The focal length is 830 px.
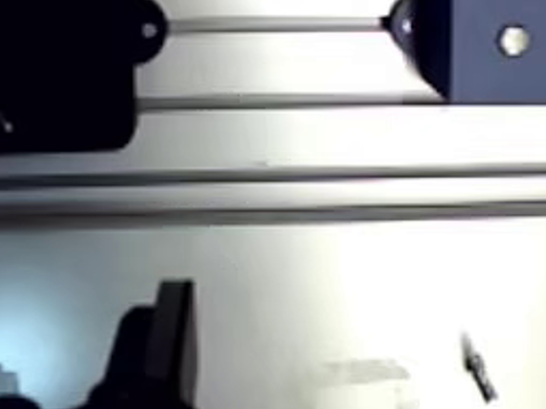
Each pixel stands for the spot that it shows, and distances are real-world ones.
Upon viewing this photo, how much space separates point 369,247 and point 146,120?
0.557 ft

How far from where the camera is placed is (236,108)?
530 mm

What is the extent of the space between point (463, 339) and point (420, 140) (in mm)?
150

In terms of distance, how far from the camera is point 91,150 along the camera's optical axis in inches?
20.41

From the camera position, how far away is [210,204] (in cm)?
54.9

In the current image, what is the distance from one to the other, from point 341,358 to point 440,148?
0.537 ft

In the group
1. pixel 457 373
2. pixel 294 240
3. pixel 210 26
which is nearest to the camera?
pixel 210 26

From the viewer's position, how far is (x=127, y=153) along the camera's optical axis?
1.753ft

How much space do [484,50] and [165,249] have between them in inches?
9.57

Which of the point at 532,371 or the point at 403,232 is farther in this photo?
the point at 532,371

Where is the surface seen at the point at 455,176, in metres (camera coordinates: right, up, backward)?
(0.124, 0.019, -0.553)

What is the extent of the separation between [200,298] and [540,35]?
281 millimetres

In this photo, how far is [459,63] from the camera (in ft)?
1.48

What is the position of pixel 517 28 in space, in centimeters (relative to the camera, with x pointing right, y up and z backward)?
(13.9, 9.9, -44.5)

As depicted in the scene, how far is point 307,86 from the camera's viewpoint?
52.5 cm

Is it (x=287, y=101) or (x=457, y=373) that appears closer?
(x=287, y=101)

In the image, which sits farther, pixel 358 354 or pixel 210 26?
pixel 358 354

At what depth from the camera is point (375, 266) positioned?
556 mm

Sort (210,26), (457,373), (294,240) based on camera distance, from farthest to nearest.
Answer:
(457,373) → (294,240) → (210,26)

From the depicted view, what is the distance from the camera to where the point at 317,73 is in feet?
1.72

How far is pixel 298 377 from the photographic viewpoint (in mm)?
582

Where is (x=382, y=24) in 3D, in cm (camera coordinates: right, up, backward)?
(7.1, 11.6, -51.9)

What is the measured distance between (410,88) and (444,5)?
81 millimetres
